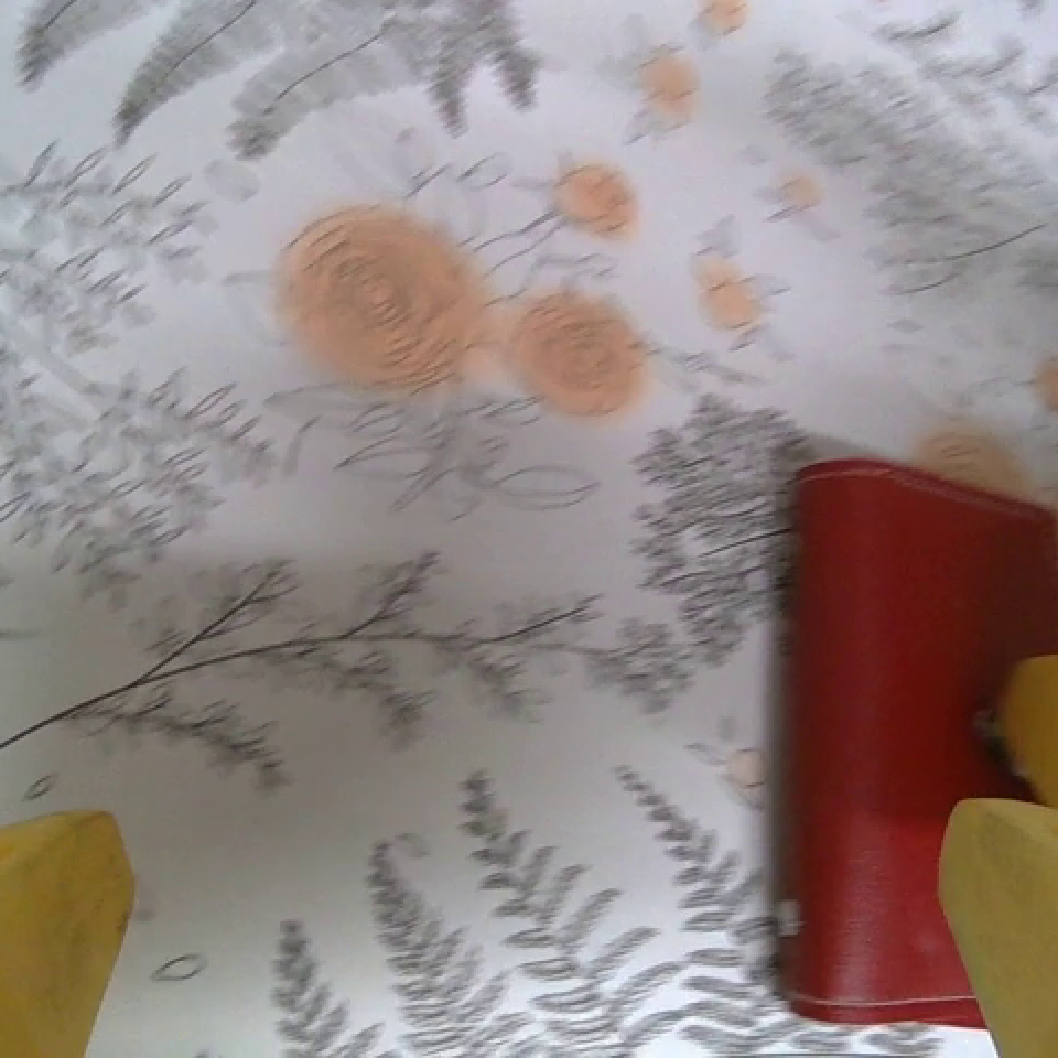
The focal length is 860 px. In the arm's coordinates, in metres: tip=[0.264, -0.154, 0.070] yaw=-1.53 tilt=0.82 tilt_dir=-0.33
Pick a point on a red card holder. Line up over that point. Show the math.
Red card holder: at (929, 589)
Spot straight below the gripper: (408, 828)
Error right in the picture ≈ 0.102 m
Error up in the picture ≈ 0.044 m
Picture right, in the arm's axes = (cos(yaw), sin(yaw)) = (cos(-1.53), sin(-1.53)) = (0.041, -0.999)
Picture up, in the arm's axes = (-sin(yaw), cos(yaw)) = (0.999, 0.041)
Move = error right * picture right + error up * picture up = 0.102 * (0.041, -0.999) + 0.044 * (0.999, 0.041) = (0.048, -0.100) m
New position = tip + move = (0.264, -0.154) + (0.048, -0.100) = (0.312, -0.254) m
Distance to move = sqrt(0.048^2 + (-0.100)^2) = 0.111 m
Already lined up (within 0.02 m)? 0.111 >= 0.02, so no
